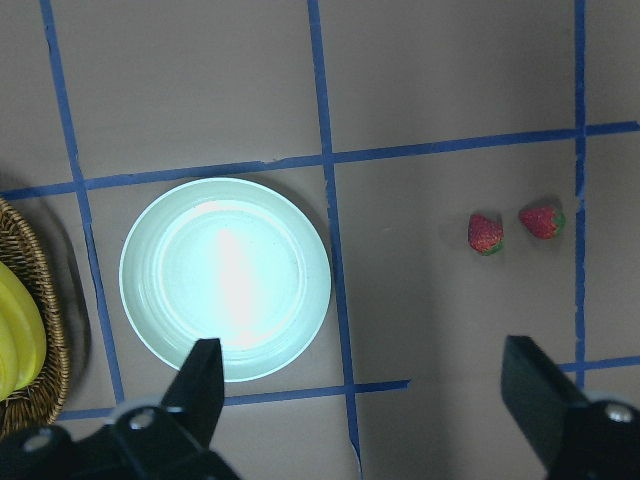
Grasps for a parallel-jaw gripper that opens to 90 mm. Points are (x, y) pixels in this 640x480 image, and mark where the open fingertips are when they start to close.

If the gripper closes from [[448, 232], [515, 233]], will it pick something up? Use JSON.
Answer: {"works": true}

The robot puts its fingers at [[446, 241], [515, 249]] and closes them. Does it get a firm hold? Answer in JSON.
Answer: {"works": true}

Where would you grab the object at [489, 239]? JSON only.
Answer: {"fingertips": [[467, 258], [495, 210]]}

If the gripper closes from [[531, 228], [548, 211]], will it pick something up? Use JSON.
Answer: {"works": false, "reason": "too_narrow"}

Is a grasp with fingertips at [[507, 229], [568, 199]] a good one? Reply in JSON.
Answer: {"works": true}

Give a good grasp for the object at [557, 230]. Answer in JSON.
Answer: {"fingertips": [[529, 246], [549, 195]]}

